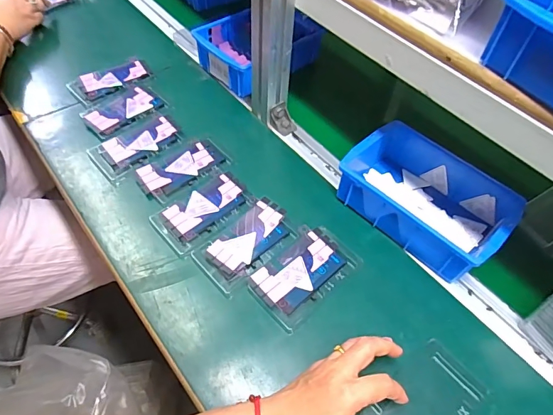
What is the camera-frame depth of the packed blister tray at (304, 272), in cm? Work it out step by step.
Opposite edges: (337, 238), (266, 310)
True size parallel to the image plane: about 12.0 cm
Size in the image = sqrt((337 - 266)^2 + (310 - 238)^2) = 101 px
Focal length: about 400 px
Distance = focal length * true size / size in the image = 400 * 12.0 / 101 = 47.5 cm
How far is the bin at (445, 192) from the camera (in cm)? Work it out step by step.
Opposite edges: (353, 146), (498, 250)
True size parallel to the image plane: about 22.9 cm
Size in the image = sqrt((498 - 353)^2 + (250 - 146)^2) = 178 px
Distance = focal length * true size / size in the image = 400 * 22.9 / 178 = 51.5 cm
